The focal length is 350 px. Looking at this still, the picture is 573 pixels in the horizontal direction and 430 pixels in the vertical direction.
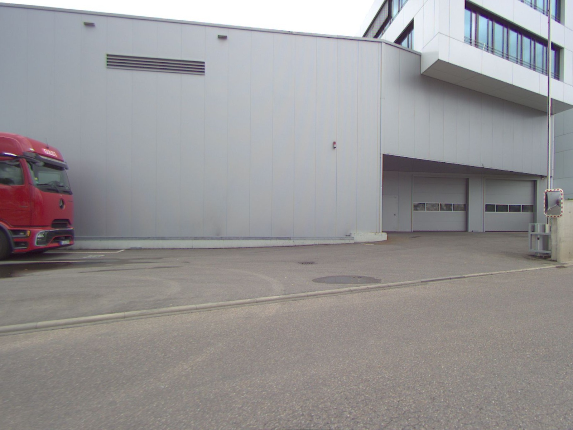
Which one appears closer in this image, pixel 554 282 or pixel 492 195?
pixel 554 282

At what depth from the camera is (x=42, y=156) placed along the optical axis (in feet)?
40.5

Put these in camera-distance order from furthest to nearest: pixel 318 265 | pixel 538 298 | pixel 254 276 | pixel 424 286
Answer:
pixel 318 265 → pixel 254 276 → pixel 424 286 → pixel 538 298

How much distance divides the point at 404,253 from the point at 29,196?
12049 mm

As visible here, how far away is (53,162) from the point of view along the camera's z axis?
12.9 meters

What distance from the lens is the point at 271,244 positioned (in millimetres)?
15371

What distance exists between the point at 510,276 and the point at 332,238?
8.25m

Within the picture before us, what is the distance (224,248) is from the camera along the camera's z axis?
14120 mm

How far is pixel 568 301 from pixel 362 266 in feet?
14.9

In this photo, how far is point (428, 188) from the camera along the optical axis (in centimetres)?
2323

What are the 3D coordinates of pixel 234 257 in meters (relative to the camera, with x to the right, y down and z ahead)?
(-1.70, 1.32, 11.64)

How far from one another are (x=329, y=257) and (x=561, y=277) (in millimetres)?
6236

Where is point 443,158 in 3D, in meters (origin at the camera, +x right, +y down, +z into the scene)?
(8.57, -2.98, 18.70)

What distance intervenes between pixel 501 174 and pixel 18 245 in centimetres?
2638

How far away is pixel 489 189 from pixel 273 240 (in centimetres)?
1706

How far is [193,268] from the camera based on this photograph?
9.07 metres

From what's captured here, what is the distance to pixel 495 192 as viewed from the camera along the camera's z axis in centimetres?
2373

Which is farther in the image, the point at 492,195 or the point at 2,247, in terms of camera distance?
the point at 492,195

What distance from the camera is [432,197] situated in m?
23.2

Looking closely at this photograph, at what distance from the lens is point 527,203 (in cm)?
2512

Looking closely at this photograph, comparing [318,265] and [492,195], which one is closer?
[318,265]

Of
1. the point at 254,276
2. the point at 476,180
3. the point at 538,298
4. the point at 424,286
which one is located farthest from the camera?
the point at 476,180

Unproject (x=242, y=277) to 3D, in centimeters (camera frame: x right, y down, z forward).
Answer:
(-95, 131, 775)
